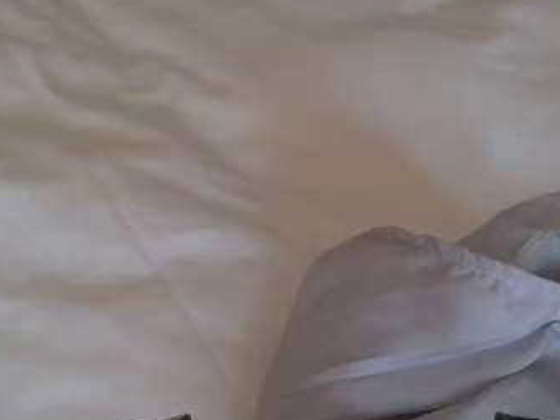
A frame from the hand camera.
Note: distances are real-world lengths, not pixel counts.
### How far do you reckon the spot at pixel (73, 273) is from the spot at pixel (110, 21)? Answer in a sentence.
Going straight from the spot at pixel (73, 273) to the spot at pixel (110, 21) covers 30.8 centimetres.

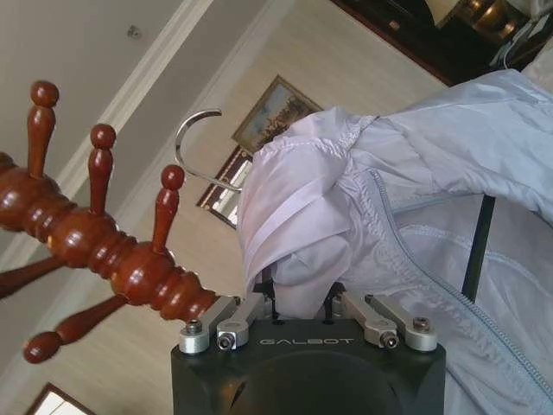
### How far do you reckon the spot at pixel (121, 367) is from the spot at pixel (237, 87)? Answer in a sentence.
Going straight from the spot at pixel (121, 367) to the spot at pixel (237, 87) covers 315.1 centimetres.

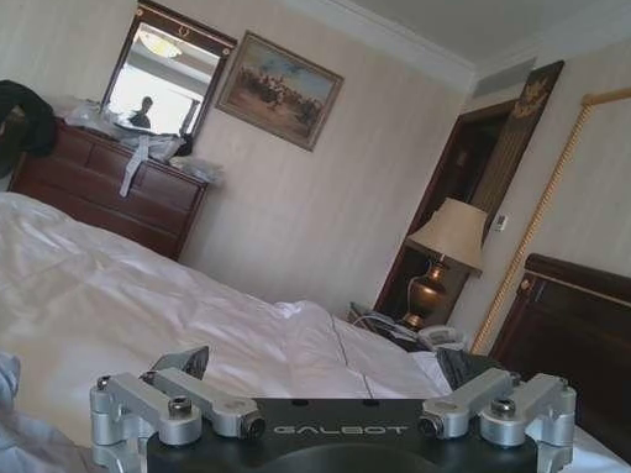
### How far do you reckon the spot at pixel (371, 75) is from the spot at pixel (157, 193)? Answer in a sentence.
Going straight from the spot at pixel (371, 75) to the spot at pixel (157, 193) covers 185.8 centimetres.

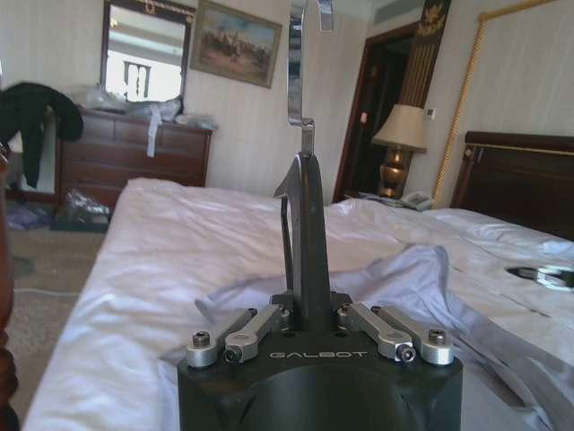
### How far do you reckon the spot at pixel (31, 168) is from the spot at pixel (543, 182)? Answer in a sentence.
Going straight from the spot at pixel (31, 168) to the spot at pixel (543, 182) covers 320.8 centimetres.

